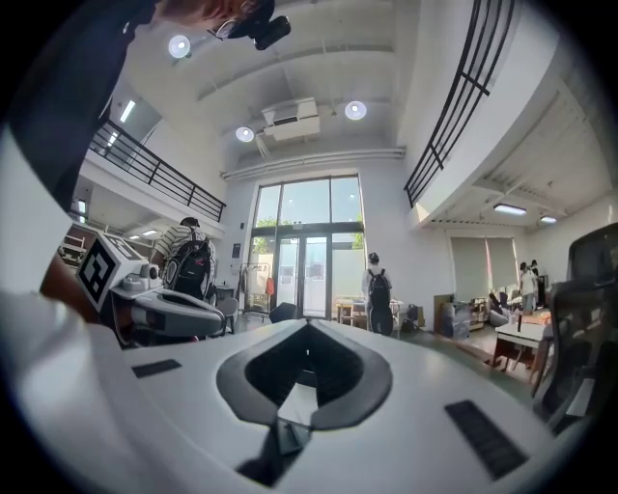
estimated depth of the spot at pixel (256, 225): 4.81 metres
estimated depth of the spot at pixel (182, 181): 3.19 metres
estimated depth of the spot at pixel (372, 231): 3.74 metres
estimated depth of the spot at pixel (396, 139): 3.43 metres
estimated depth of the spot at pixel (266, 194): 5.05 metres
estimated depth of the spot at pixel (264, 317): 3.81 metres
